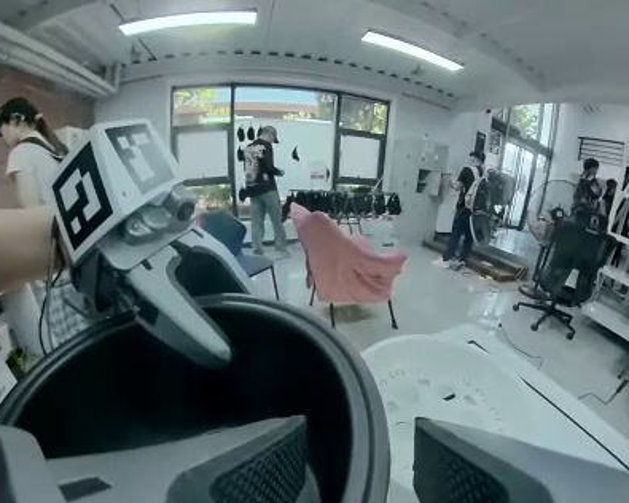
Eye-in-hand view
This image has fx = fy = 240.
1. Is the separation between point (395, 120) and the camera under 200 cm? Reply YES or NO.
NO.
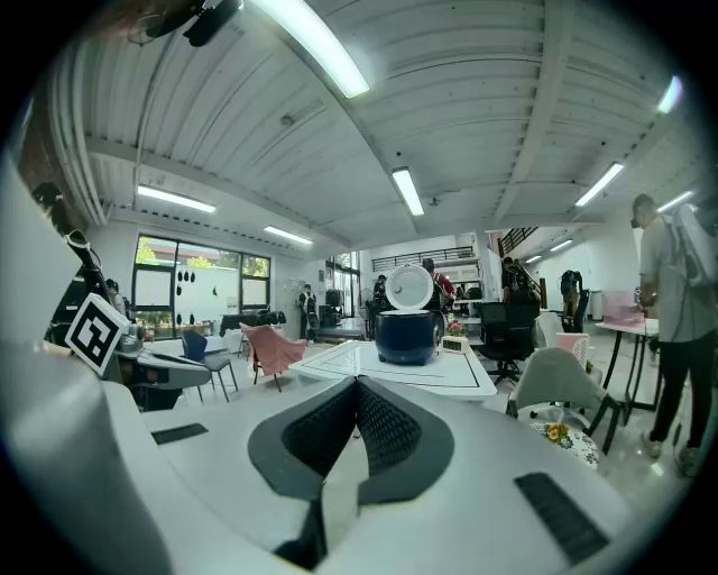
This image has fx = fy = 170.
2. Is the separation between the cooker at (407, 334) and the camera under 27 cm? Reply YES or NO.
NO.
